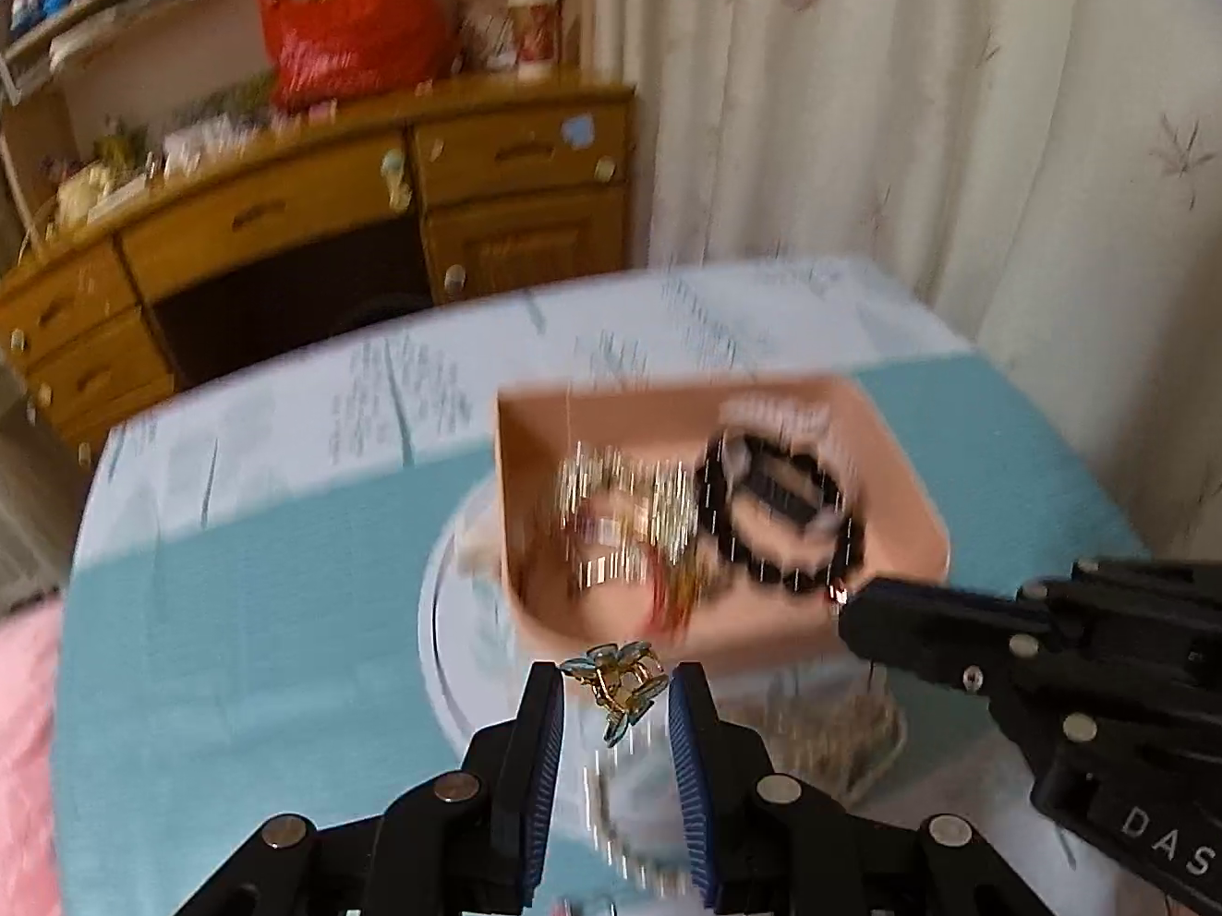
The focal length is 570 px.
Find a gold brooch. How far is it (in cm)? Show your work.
Position in the image: (622, 686)
Edge pixels: (598, 646), (643, 717)
Apparent size = sqrt((643 - 598)**2 + (717 - 646)**2) = 84 px
Actual size ~ 2.0 cm
Depth = focal length * actual size / apparent size = 570 * 2.0 / 84 = 13.6 cm
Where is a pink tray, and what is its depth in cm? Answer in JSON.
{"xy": [915, 486], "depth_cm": 22.0}
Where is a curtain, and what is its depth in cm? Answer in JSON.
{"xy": [934, 116], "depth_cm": 32.1}
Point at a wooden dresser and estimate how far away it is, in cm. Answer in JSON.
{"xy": [315, 218], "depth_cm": 67.4}
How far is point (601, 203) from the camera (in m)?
0.822
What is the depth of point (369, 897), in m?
0.055
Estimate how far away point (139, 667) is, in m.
0.206
